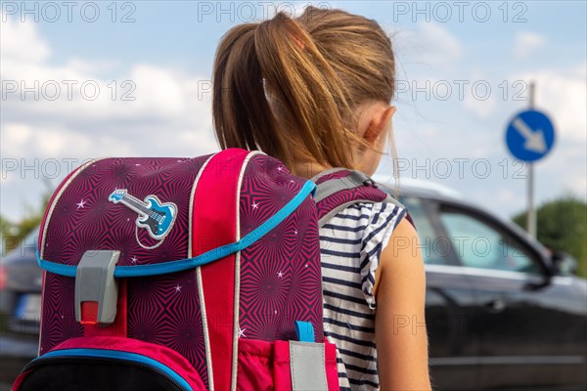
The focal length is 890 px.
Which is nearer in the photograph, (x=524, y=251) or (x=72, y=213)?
(x=72, y=213)

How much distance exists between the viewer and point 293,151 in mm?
2047

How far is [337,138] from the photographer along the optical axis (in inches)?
79.0

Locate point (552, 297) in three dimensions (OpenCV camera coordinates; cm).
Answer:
(199, 78, 686)

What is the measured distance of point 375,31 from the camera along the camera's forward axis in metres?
2.28

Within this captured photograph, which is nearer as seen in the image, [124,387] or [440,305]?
[124,387]

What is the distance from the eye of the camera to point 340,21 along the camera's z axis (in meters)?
2.23

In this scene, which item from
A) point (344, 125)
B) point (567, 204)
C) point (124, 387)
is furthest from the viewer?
point (567, 204)

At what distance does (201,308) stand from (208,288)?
1.5 inches

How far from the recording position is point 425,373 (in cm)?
185

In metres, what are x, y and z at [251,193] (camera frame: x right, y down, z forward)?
(-0.08, 0.00, 1.74)

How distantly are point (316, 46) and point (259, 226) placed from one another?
551 millimetres

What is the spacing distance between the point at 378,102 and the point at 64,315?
0.90 metres

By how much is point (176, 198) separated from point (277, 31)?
20.2 inches

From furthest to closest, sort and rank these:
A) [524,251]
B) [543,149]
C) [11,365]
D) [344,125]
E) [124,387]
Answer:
[543,149], [524,251], [11,365], [344,125], [124,387]

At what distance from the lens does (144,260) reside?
67.9 inches

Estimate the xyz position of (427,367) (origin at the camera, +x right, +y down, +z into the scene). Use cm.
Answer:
(28, 36, 186)

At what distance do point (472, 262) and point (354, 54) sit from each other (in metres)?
4.56

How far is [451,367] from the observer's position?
239 inches

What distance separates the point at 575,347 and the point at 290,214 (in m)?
5.81

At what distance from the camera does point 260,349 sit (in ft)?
5.65

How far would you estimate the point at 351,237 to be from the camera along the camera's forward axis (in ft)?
6.20

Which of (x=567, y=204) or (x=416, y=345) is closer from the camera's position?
(x=416, y=345)
